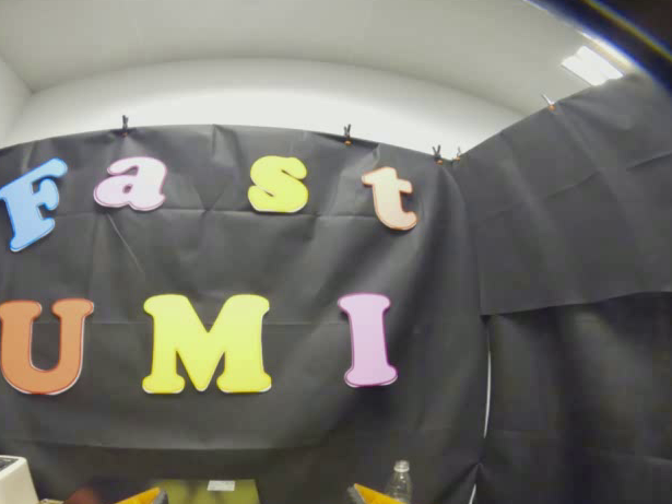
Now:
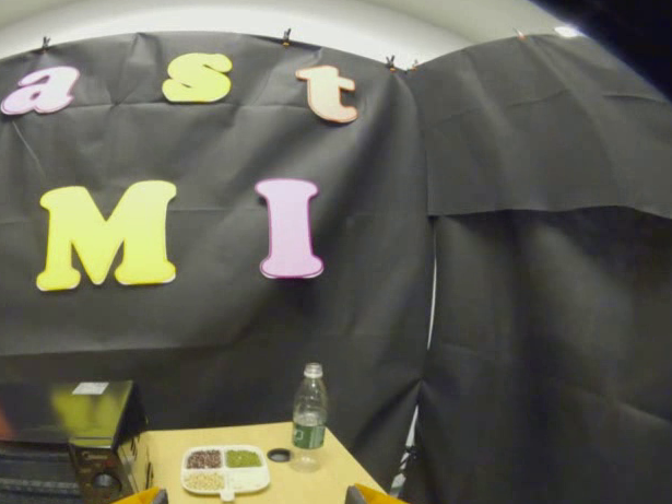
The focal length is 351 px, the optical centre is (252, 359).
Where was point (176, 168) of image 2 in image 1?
[267, 282]
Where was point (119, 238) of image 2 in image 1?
[220, 349]
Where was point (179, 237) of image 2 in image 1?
[274, 350]
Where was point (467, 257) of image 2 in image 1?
[516, 350]
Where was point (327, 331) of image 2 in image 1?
[399, 428]
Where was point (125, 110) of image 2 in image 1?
[216, 218]
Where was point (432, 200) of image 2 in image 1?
[484, 299]
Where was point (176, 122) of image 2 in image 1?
[263, 234]
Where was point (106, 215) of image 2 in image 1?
[207, 326]
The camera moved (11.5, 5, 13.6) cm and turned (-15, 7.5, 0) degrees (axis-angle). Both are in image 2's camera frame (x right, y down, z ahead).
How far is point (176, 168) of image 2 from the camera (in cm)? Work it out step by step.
In image 1: (267, 282)
Lens distortion: too large to triangulate
Depth ≈ 75.8 cm
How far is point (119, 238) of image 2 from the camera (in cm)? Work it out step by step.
In image 1: (220, 349)
Lens distortion: too large to triangulate
Depth ≈ 76.1 cm
